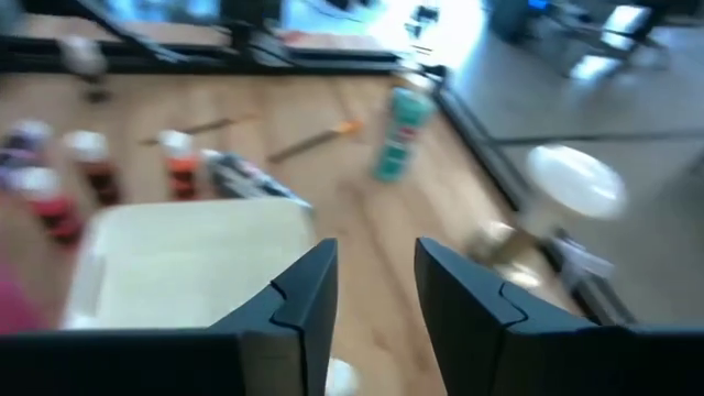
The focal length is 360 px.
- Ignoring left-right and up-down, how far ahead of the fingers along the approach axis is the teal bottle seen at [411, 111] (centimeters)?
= 36.8
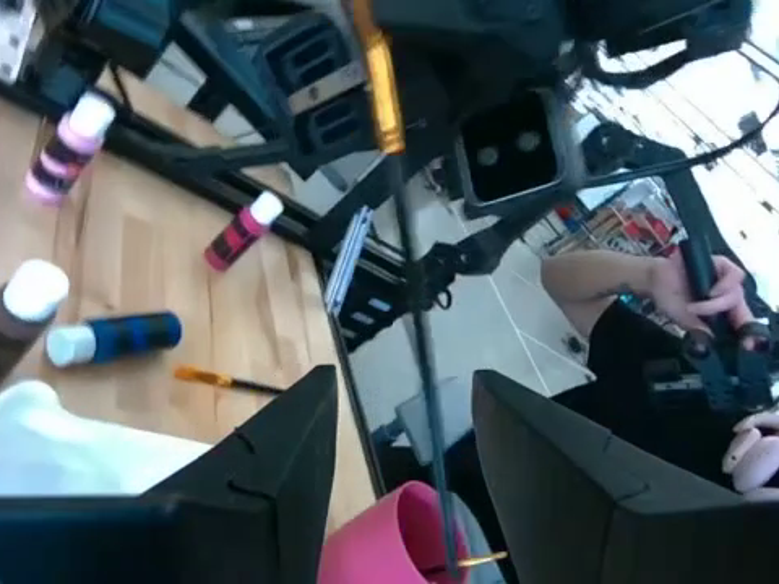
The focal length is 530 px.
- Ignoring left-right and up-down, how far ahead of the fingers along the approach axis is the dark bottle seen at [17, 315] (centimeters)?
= 17.1
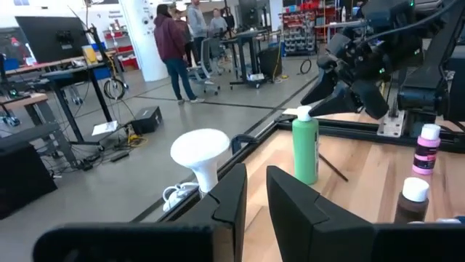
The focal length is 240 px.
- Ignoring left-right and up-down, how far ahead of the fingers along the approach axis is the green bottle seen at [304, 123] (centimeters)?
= 32.8
